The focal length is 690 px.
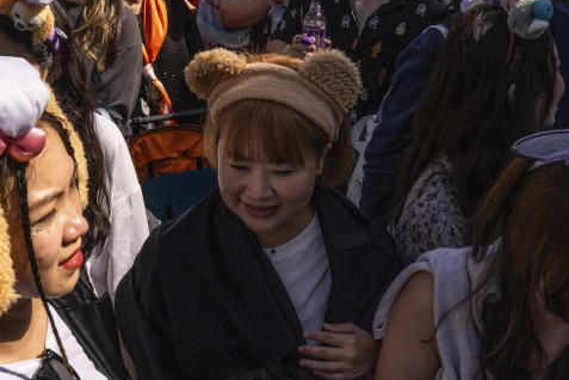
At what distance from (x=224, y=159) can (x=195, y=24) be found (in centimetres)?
251

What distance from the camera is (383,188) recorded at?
264 centimetres

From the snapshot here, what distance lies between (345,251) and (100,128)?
97 centimetres

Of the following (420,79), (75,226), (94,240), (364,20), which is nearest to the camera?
(75,226)

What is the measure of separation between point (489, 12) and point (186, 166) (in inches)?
66.0

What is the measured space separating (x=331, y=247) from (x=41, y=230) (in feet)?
2.84

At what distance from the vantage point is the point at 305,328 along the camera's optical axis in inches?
80.3

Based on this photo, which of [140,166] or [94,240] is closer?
[94,240]

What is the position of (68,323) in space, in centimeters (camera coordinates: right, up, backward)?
(-57, -35, -179)

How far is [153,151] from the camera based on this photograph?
328 centimetres

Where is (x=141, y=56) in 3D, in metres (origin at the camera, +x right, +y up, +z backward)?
(-0.71, 0.66, -3.35)

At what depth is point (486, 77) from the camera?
211cm

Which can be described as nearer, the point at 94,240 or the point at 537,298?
the point at 537,298

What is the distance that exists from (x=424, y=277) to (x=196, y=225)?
67 centimetres

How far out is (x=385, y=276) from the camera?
2.04 m

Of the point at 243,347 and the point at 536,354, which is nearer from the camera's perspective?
the point at 536,354

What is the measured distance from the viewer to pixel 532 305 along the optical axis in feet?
5.25

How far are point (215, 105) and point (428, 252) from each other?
726mm

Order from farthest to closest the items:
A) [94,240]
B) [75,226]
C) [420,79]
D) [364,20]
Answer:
[364,20], [420,79], [94,240], [75,226]

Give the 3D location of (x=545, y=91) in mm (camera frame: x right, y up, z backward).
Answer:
(805, 306, -2189)

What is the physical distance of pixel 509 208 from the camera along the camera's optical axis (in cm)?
162

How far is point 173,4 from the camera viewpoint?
4139 mm

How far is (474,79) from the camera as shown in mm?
2123
